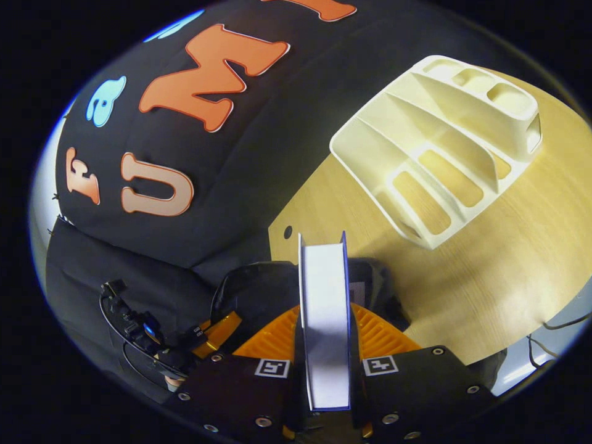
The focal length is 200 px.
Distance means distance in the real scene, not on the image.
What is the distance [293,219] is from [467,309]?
2.162 ft

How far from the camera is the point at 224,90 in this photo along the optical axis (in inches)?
15.28

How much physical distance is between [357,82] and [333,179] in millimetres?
380

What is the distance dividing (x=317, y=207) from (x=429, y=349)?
612 millimetres

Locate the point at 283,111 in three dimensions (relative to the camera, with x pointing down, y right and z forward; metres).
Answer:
(-0.364, -0.045, 0.492)

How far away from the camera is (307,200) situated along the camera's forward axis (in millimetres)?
722

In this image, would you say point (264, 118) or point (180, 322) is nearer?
point (264, 118)

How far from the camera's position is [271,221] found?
916 mm

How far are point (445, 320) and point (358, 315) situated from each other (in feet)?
0.85

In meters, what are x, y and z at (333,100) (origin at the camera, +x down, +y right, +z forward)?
(-0.422, 0.101, 0.487)

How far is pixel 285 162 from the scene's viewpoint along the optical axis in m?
0.66

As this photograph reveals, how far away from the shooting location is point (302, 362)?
71 mm

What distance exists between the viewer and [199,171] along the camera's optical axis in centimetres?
58.6

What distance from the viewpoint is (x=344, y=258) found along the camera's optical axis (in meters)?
0.12

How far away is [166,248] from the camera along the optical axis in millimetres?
839

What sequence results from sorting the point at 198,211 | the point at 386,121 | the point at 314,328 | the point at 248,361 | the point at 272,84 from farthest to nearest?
1. the point at 198,211
2. the point at 272,84
3. the point at 386,121
4. the point at 314,328
5. the point at 248,361

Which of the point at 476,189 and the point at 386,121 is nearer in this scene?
the point at 476,189

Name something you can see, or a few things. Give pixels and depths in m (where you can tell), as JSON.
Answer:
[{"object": "book", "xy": [325, 320], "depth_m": 0.111}, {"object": "table", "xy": [508, 259]}]
